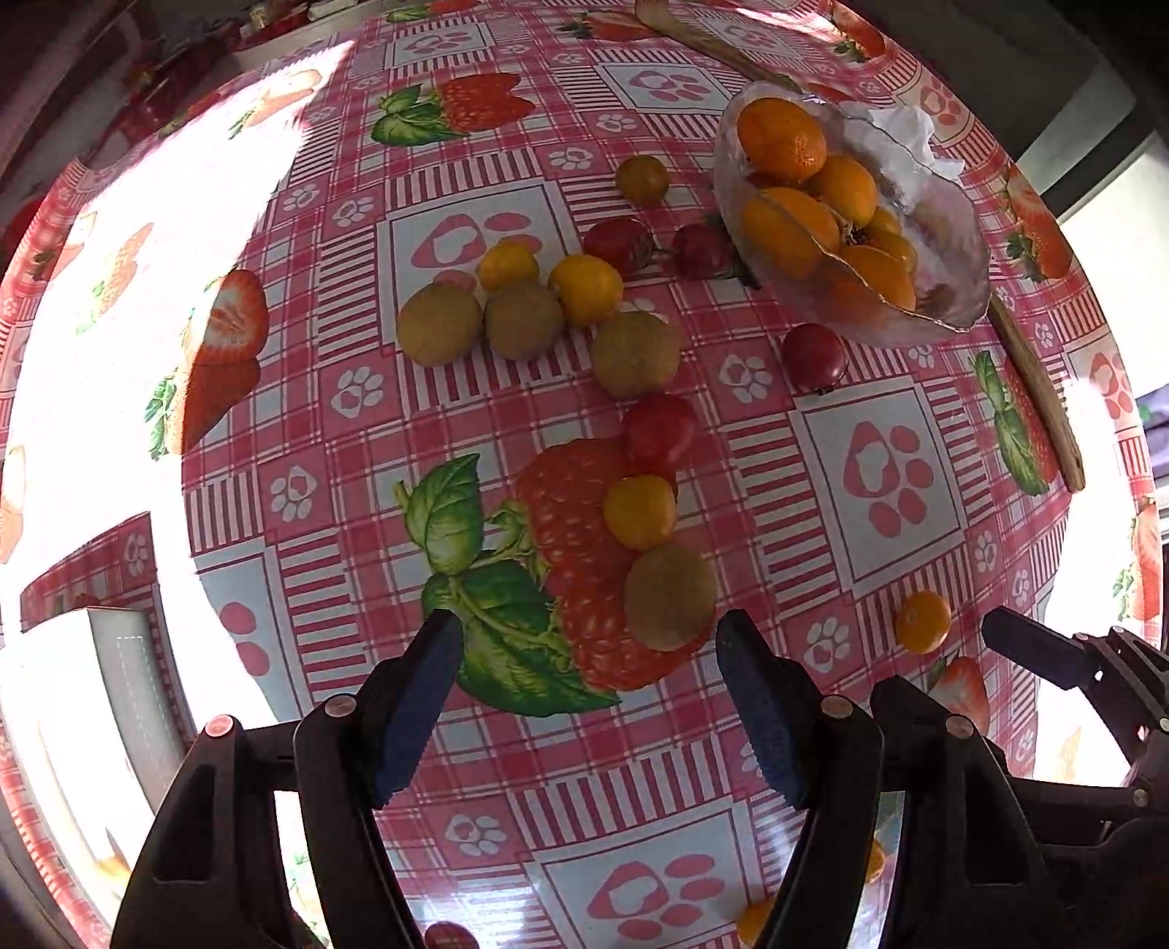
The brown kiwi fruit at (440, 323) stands 0.024 metres high.
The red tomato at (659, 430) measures 0.019 metres across.
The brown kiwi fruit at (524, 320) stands 0.020 metres high.
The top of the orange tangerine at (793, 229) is 0.050 metres above the table.
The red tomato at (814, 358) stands 0.020 metres high.
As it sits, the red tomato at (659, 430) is 0.017 metres tall.
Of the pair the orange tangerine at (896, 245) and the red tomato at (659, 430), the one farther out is the orange tangerine.
